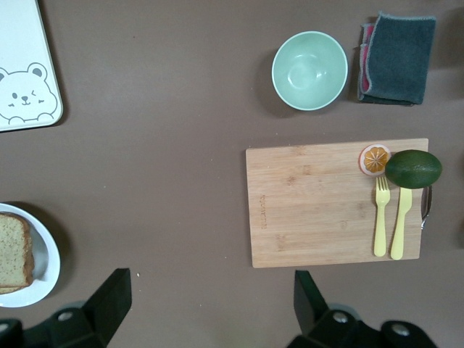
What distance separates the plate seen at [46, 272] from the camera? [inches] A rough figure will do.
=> Around 22 inches.
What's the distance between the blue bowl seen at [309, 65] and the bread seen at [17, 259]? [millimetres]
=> Around 638 millimetres.
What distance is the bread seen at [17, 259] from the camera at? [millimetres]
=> Around 522 millimetres.
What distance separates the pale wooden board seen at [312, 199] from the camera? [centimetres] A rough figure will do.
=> Around 52 centimetres.
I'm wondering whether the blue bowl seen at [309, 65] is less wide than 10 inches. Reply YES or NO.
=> YES.
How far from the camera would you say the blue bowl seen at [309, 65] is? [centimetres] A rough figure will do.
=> Around 47 centimetres.
